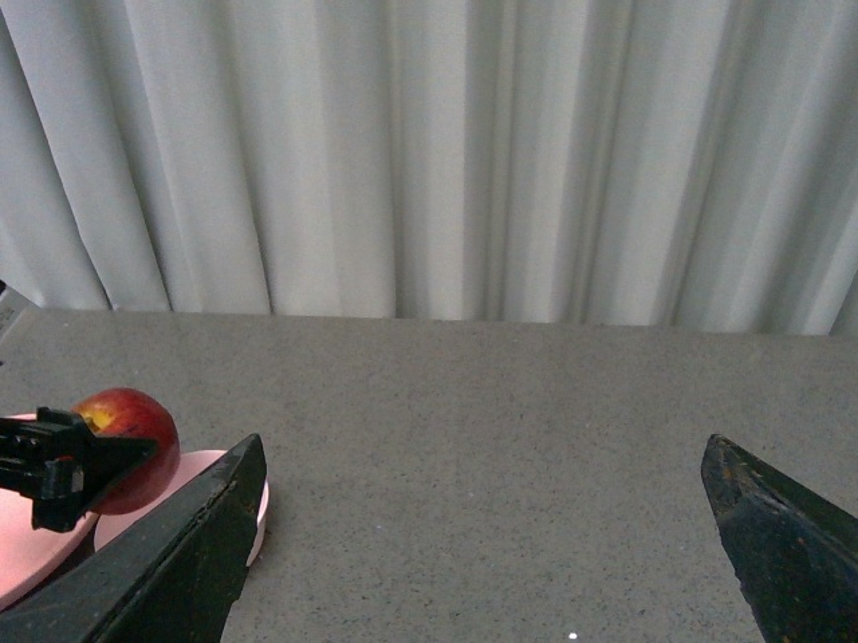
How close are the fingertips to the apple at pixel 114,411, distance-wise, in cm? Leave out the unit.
32.9

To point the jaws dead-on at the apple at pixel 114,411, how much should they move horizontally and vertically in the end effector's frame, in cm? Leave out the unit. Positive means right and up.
[-21.6, -15.2]

